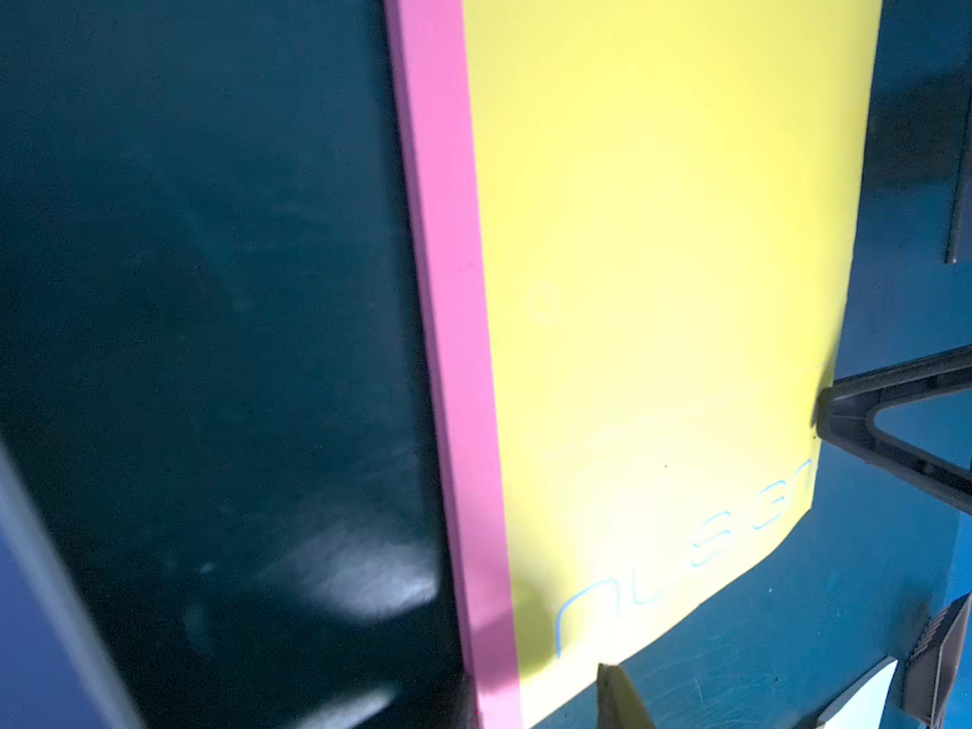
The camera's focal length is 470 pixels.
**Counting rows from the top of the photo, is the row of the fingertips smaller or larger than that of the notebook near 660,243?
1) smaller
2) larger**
2)

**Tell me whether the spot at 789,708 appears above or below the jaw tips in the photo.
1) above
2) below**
2)

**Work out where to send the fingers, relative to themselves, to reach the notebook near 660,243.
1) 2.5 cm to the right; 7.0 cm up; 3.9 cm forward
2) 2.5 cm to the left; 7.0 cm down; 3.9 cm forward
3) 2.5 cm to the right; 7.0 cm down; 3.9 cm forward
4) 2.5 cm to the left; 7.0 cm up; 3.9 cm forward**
1)

